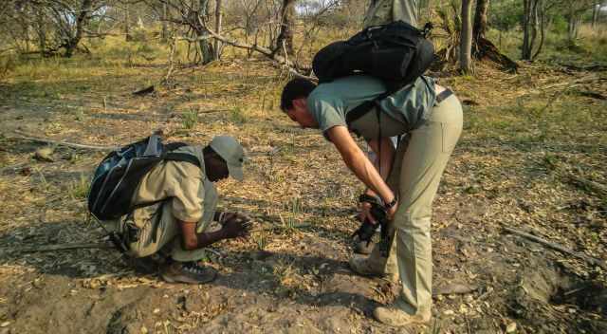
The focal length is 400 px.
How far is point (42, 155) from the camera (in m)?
4.152
